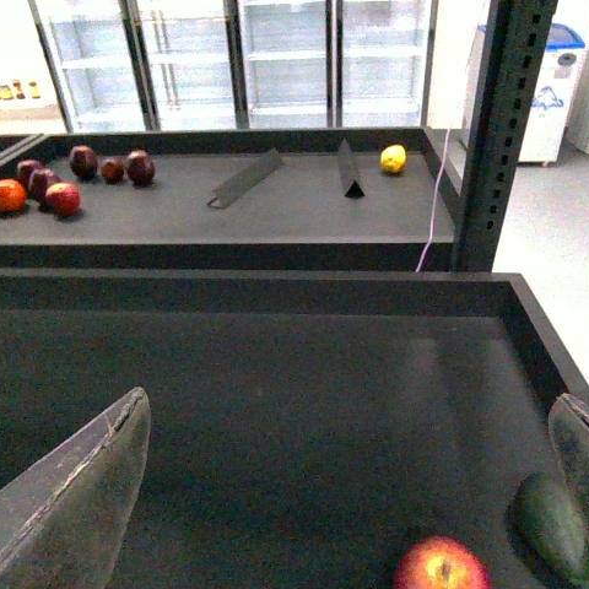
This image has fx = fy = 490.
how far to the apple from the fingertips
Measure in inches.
About 15.1 inches
